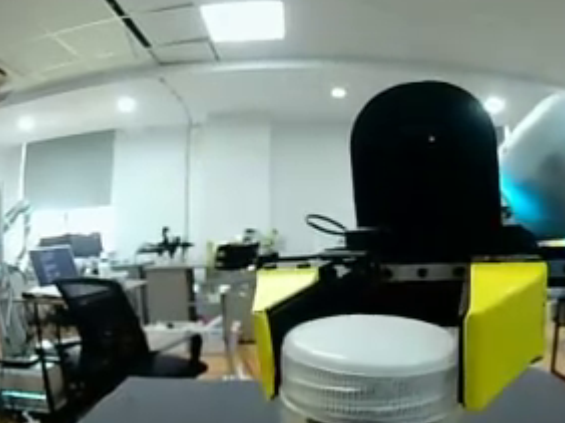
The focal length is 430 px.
In terms of depth, which comes first from the camera: the spot at pixel x=285, y=229 or the cap at x=371, y=377?
Answer: the cap at x=371, y=377
What's the z-distance of the spot at pixel x=267, y=217 from the camera?
Answer: 12.9 ft
What's the camera's distance to the spot at pixel x=71, y=83?
Answer: 10.3 ft
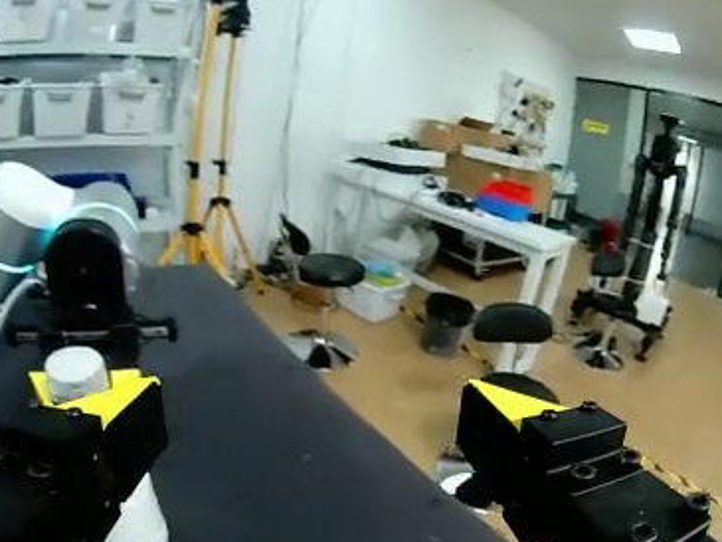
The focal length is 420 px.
In terms of depth, which comes first from the camera: the bottle at x=143, y=529 or the spot at pixel x=426, y=327?
Answer: the bottle at x=143, y=529
What's the z-distance of the spot at pixel x=558, y=56 from the camera?
Answer: 13.7 ft
What's the camera's distance to the spot at pixel x=416, y=99?
Answer: 10.1 ft
